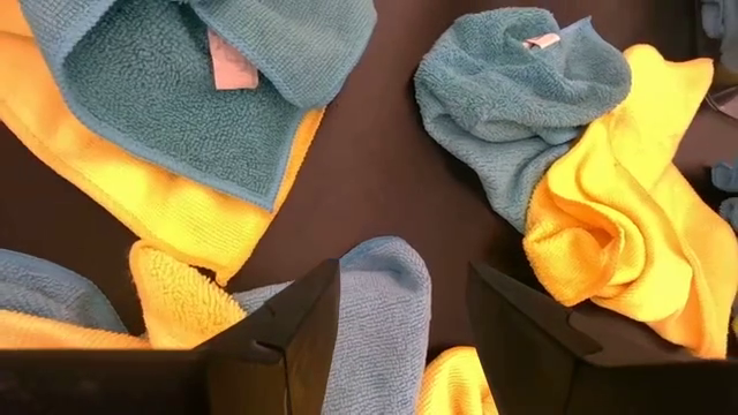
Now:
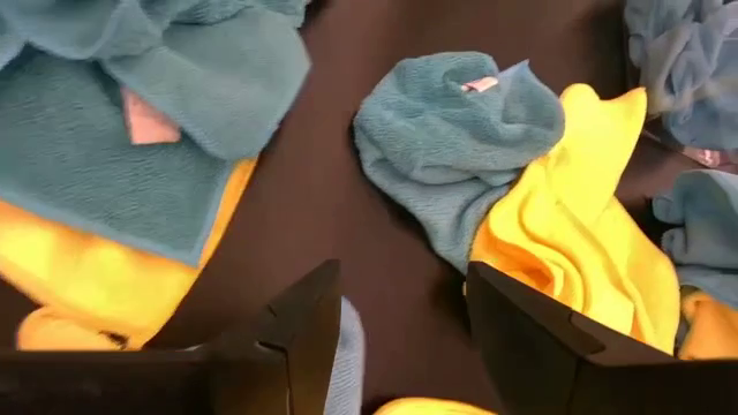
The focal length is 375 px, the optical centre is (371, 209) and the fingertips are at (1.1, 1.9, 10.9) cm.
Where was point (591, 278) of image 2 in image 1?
[652, 239]
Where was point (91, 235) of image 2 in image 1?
[179, 176]
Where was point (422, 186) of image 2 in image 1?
[482, 142]
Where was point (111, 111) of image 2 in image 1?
[197, 55]
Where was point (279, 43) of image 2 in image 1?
out of view
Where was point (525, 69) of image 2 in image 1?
[587, 26]
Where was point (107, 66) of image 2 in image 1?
[197, 9]
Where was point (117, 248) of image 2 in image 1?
[200, 189]
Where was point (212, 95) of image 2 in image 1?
[290, 41]
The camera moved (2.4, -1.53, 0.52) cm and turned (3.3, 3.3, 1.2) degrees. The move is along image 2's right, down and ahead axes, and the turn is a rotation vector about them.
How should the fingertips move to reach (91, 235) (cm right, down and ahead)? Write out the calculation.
Same point in image 1: (179, 176)
Lens distortion: small
Corrected for the turn = (179, 176) rotated by (-3.3, -3.3, -1.2) degrees = (151, 201)
Shift in x = 151 - 91 = 60 px
Pixels from centre = 151 - 371 = -220 px
Depth = (focal length · move right - pixels from centre · move ahead) / shift = (375 · 2.4 - (-220) · 0.52) / 60 = (900 - (-114.4)) / 60 = 1014.4 / 60 = 16.9 cm
Right of the camera ≈ -12.8 cm
Down from the camera ≈ 1.2 cm
Offset = (right, down, depth) - fingertips = (-12.8, 1.2, 16.9) - (1.1, 1.9, 10.9) = (-13.9, -0.7, 6.0) cm
Would closing now pinch that exact spot? no
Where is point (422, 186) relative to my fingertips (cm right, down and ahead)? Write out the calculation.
Same point in image 1: (482, 142)
Lens distortion: small
Corrected for the turn = (482, 142) rotated by (-3.3, -3.3, -1.2) degrees = (457, 163)
Shift in x = 457 - 422 = 35 px
Pixels from centre = 457 - 371 = 86 px
Depth = (focal length · move right - pixels from centre · move ahead) / shift = (375 · 2.4 - 86 · 0.52) / 35 = (900 - 44.72) / 35 = 855.28 / 35 = 24.4 cm
Right of the camera = (x - centre x) · depth / focal length = (422 - 371) · 24.4 / 375 = 3.3 cm
Down from the camera = (y - centre y) · depth / focal length = (186 - 209) · 24.4 / 375 = -1.5 cm
Offset = (right, down, depth) - fingertips = (3.3, -1.5, 24.4) - (1.1, 1.9, 10.9) = (2.2, -3.4, 13.5) cm
Would closing now pinch that exact spot? no
